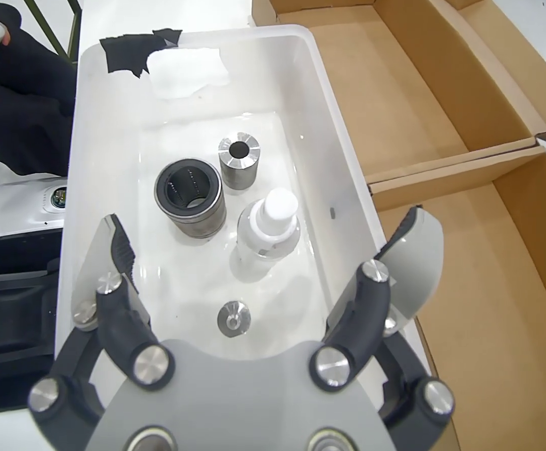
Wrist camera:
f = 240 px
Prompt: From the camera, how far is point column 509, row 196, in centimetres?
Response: 27.3 cm

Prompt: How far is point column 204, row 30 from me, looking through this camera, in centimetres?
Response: 30.9 cm

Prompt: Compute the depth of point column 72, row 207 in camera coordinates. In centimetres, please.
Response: 14.0 cm

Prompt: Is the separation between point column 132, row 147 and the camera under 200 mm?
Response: No

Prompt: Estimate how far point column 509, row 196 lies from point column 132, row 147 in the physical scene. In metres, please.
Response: 0.432 m

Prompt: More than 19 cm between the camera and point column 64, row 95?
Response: Yes

